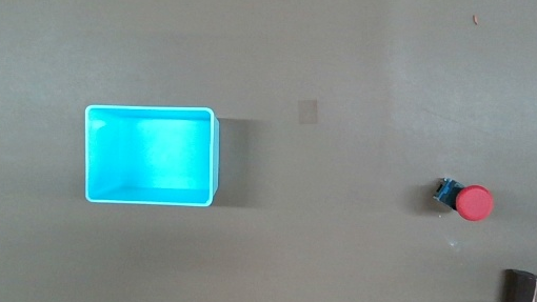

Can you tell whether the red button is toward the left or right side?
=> Right.
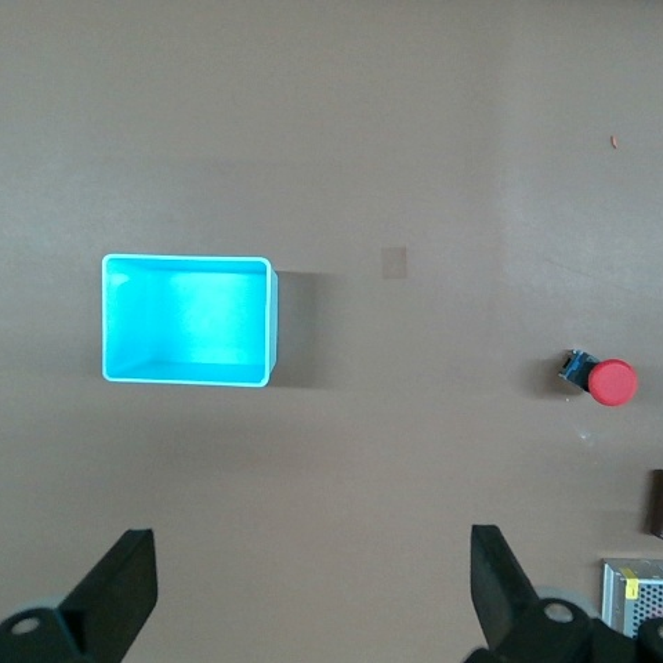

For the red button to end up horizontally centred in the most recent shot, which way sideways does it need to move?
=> Left.
